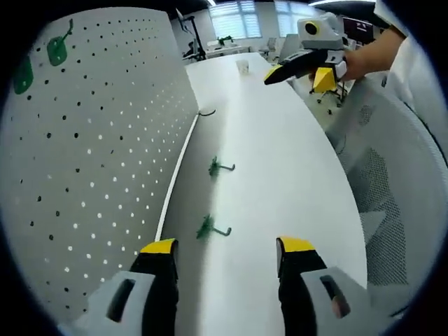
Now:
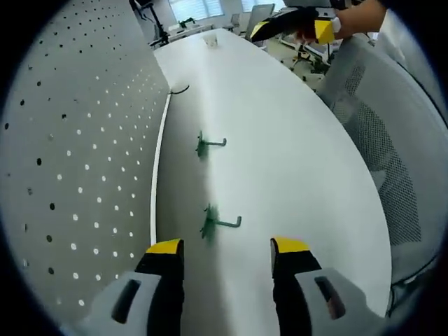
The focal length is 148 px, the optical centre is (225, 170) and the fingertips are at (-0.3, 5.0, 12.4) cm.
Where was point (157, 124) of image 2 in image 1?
[181, 142]
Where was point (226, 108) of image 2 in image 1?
[242, 138]
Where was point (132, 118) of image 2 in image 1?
[155, 133]
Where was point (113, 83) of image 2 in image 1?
[141, 97]
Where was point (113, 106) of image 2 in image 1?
[139, 118]
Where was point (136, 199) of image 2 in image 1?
[149, 211]
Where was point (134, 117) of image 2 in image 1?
[157, 132]
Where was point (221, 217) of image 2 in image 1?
[215, 225]
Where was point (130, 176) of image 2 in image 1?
[147, 190]
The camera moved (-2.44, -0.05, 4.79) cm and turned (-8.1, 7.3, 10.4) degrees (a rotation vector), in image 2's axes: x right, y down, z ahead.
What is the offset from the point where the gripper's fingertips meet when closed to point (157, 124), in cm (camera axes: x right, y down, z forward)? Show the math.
In image 1: (181, 142)
Lens distortion: too large to triangulate
Depth by eye: about 26.6 cm
Right of the camera: about -13.9 cm
Down from the camera: about -9.4 cm
Offset = (right, down, depth) - fingertips = (-13.9, -9.4, 26.6) - (-0.3, 5.0, 12.4) = (-13.6, -14.4, 14.2) cm
Is that point where the fingertips would close? no
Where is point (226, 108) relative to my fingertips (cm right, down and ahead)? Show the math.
In image 1: (242, 138)
Lens distortion: small
Corrected for the turn = (242, 138) rotated by (8.1, -7.3, -10.4) degrees = (215, 115)
Disparity in x = 215 - 226 = -11 px
Pixels from centre = 215 - 225 = -10 px
Depth = (focal length * move right - pixels from centre * move ahead) / disparity = (148 * (-2.44) - (-10) * 4.79) / (-11) = (-361.12 - (-47.9)) / (-11) = -313.22 / (-11) = 28.5 cm
Right of the camera: about 0.1 cm
Down from the camera: about -12.7 cm
Offset = (right, down, depth) - fingertips = (0.1, -12.7, 28.5) - (-0.3, 5.0, 12.4) = (0.4, -17.7, 16.1) cm
Is that point where the fingertips would close? no
